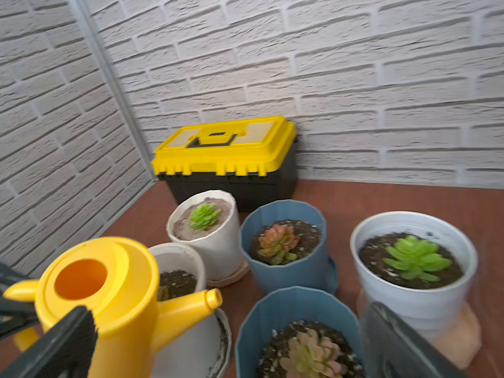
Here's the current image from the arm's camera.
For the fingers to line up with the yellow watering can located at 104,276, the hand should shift 3.9 in left.
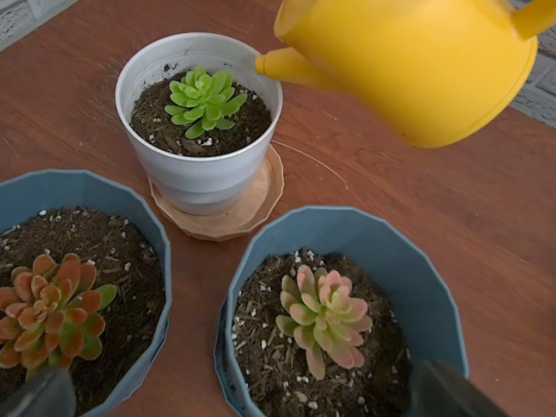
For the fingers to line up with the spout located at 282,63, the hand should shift 0.9 in right.
